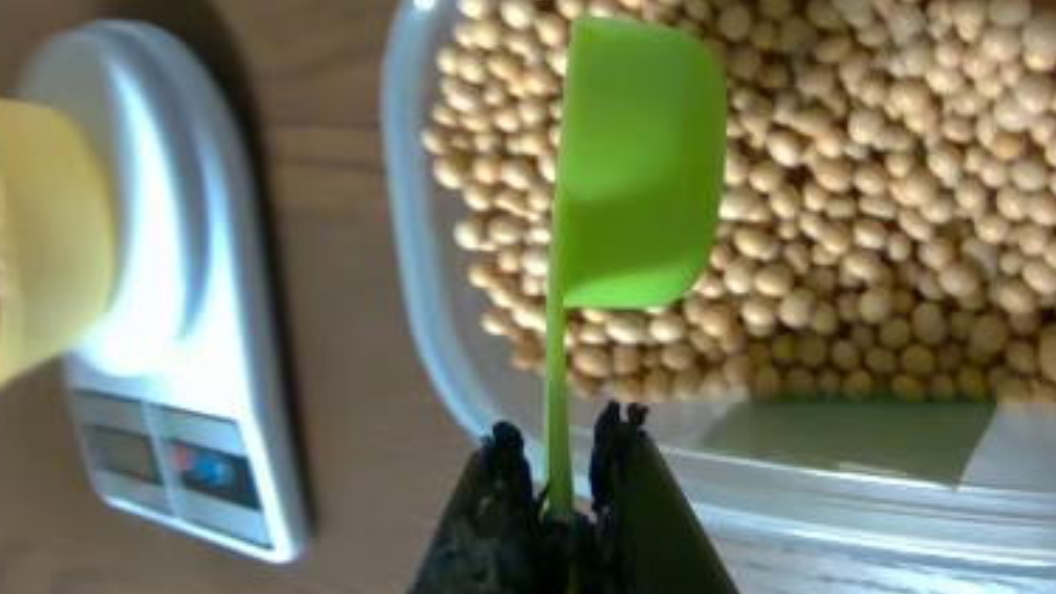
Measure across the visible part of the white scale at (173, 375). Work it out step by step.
Real size ~ 21.8 cm
Edge pixels: (120, 21), (199, 536)
Size in pixels = sqrt((199 - 120)**2 + (536 - 21)**2) = 521 px
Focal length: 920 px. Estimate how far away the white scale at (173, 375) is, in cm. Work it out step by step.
Depth = focal length * real size / size in pixels = 920 * 21.8 / 521 = 38.5 cm
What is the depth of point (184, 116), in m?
0.338
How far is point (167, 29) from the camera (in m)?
0.386
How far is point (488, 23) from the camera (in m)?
0.189
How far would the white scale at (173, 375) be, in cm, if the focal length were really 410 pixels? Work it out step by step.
Depth = focal length * real size / size in pixels = 410 * 21.8 / 521 = 17.2 cm
